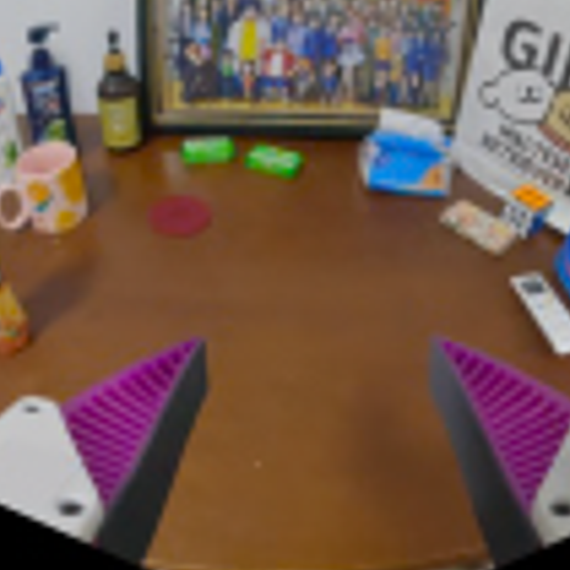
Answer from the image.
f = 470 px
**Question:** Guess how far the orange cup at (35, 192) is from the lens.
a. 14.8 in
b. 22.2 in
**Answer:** b

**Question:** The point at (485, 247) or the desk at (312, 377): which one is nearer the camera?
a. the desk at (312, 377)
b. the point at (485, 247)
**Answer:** a

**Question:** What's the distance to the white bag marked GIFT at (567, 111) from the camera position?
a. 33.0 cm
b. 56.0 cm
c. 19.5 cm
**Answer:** b

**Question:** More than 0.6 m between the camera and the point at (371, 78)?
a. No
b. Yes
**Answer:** b

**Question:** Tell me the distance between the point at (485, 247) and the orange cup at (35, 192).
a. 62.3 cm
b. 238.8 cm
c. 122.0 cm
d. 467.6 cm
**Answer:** a

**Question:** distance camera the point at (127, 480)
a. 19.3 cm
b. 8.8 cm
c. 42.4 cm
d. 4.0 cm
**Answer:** b

